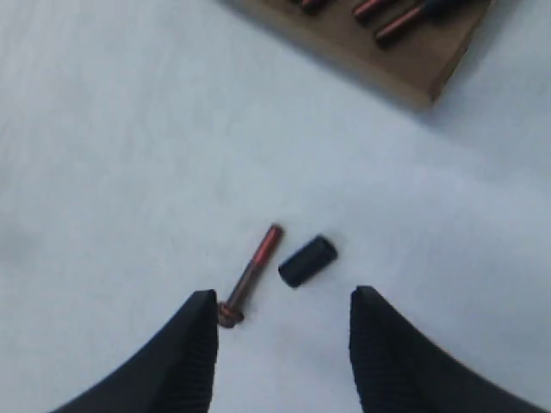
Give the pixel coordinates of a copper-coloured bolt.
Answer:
[251, 274]

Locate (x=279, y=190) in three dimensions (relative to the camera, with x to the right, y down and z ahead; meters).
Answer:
(0.000, 0.001, 0.266)

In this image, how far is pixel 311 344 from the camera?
0.278 metres

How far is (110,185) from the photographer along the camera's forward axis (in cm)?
29.2

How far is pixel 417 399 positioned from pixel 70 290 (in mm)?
303

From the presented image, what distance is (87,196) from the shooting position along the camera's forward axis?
0.974 ft

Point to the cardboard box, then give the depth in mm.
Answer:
(405, 64), 238 mm

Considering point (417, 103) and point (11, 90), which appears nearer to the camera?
point (417, 103)

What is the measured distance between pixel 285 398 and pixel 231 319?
0.071 m

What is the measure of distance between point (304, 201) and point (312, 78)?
0.245ft

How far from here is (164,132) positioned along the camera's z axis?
10.91 inches

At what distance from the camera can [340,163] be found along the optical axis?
0.838ft

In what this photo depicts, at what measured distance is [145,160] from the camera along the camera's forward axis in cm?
28.3

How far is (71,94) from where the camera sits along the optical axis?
288 millimetres

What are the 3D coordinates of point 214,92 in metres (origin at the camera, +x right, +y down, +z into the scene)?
(-0.041, -0.061, 0.266)

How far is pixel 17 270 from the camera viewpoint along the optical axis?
319mm

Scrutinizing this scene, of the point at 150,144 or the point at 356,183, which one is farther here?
the point at 150,144

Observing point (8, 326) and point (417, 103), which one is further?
point (8, 326)

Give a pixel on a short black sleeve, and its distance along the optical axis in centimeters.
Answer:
(307, 261), 25.3 centimeters
